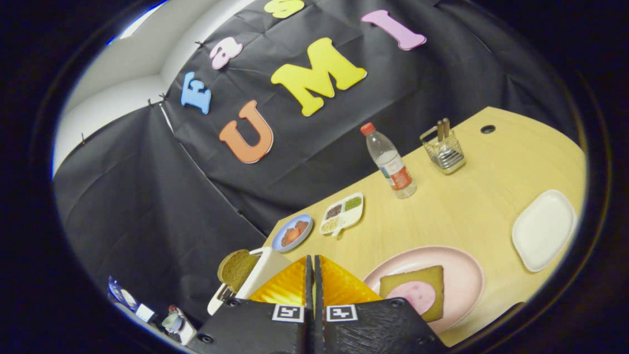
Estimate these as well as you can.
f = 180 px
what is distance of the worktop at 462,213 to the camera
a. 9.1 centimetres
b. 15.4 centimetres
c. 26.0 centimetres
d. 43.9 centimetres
c.

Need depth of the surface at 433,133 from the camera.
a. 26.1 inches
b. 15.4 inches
a.

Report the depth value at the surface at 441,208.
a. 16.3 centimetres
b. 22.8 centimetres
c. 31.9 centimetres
c.

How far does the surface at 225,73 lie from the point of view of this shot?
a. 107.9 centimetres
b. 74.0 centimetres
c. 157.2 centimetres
b.

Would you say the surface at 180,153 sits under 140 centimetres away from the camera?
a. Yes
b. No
a.

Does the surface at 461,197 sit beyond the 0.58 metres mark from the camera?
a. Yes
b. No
b.

